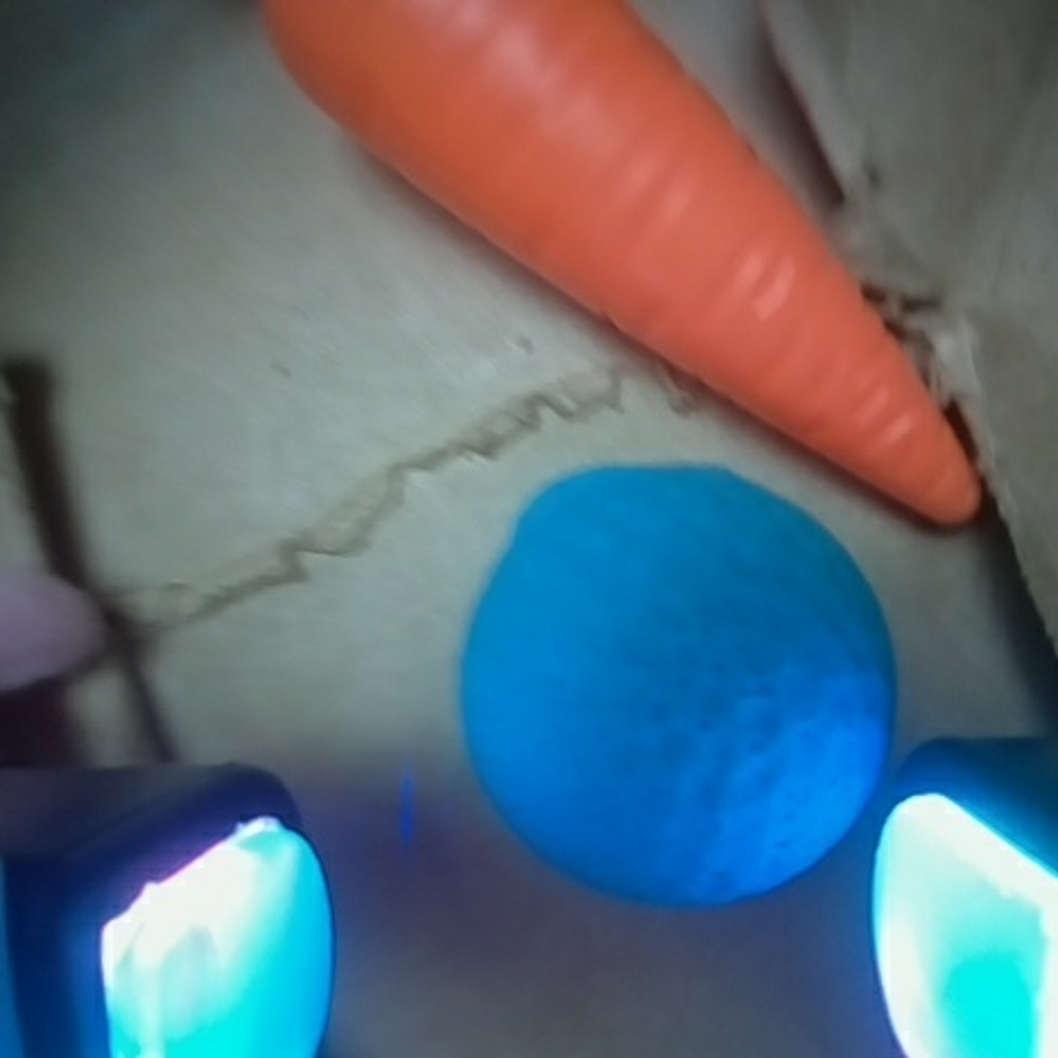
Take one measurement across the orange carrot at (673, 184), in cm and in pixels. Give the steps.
Actual size: about 2.3 cm
Opposite edges: (585, 303), (725, 117)
Apparent size = sqrt((725 - 585)^2 + (303 - 117)^2) = 233 px
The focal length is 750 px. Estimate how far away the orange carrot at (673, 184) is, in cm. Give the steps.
Distance from the camera = focal length * actual size / apparent size = 750 * 2.3 / 233 = 7.4 cm
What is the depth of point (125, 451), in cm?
9.4
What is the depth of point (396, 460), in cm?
9.3
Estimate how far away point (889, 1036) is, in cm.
9.0
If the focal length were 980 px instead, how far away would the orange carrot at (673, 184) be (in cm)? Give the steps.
Distance from the camera = focal length * actual size / apparent size = 980 * 2.3 / 233 = 9.7 cm
